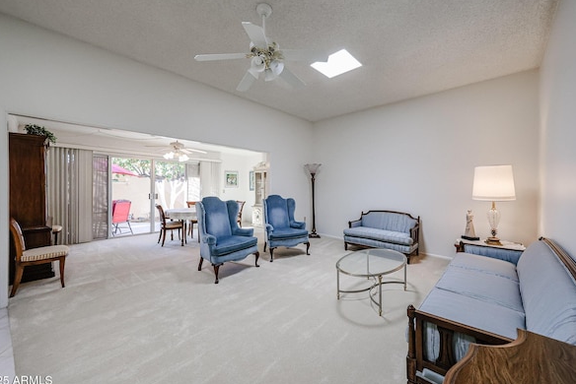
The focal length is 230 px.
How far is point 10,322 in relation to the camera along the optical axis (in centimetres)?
229

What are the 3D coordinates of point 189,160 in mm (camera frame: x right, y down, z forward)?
(-3023, -965, 7308)

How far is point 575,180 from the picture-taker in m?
1.59

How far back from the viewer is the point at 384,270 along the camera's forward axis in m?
2.91

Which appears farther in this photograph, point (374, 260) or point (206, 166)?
point (206, 166)

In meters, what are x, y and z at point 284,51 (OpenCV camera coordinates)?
(-0.02, -1.32, 2.17)

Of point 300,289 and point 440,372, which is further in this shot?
point 300,289

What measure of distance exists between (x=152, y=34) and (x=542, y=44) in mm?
4704

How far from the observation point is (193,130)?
3981 mm

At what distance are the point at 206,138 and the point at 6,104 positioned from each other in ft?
7.25

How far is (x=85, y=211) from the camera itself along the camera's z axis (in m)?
5.56

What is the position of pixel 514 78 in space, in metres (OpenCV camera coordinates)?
(3.44, -1.73, 3.34)

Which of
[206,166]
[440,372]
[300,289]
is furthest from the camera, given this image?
[206,166]

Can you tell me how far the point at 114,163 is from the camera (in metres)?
6.08

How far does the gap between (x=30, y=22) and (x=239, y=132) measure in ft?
9.23

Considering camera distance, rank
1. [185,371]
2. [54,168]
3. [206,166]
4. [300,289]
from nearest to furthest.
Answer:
[185,371], [300,289], [54,168], [206,166]

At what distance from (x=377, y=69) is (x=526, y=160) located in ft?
8.57

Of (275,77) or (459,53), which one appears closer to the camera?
(275,77)

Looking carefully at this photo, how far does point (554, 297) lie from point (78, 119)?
4.66 meters

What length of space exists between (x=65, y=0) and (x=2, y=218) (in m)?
2.34

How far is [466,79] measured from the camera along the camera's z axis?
3.56 meters

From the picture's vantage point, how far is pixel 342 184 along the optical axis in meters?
5.54

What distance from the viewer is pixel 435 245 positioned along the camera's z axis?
4157mm
